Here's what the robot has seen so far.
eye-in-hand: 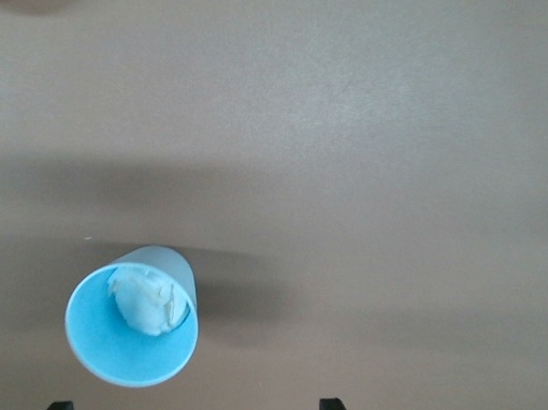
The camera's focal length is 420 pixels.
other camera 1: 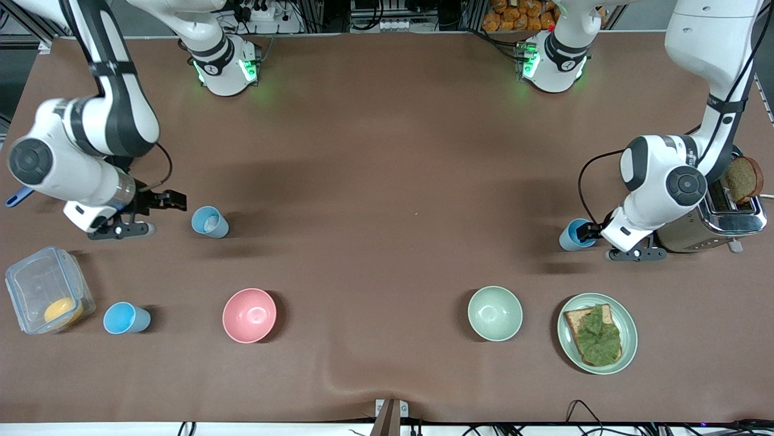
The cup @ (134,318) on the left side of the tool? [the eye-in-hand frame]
yes
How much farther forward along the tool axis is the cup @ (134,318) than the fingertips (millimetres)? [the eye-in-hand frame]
134 mm
